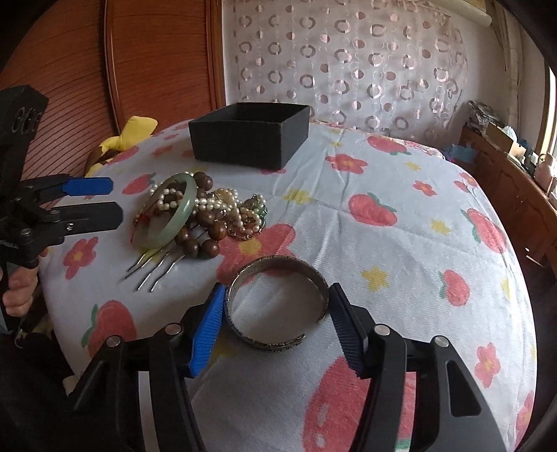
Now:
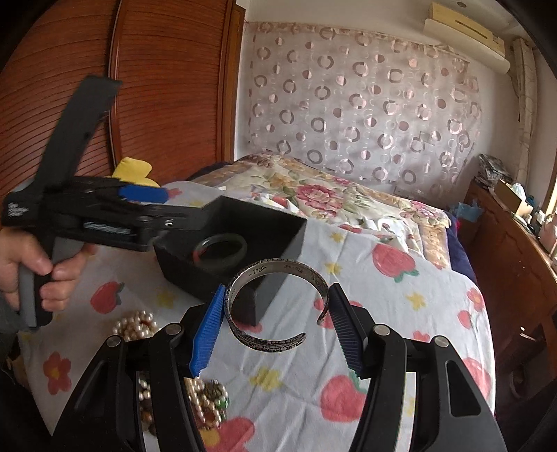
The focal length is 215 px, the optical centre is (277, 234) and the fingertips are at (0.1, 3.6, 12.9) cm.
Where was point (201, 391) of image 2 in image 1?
[241, 205]
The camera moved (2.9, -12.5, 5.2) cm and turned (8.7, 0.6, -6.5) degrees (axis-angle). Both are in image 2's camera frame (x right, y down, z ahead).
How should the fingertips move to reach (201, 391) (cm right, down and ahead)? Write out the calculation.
In image 1: (241, 205)
Lens distortion: too large to triangulate
Estimated depth: about 12.8 cm
Right of the camera: about -6.0 cm
Down from the camera: about 12.4 cm
Offset = (right, down, depth) - fingertips = (-6.0, 12.4, 12.8) - (0.1, 3.6, 12.9) = (-6.1, 8.8, -0.1) cm
Between the fingers? no
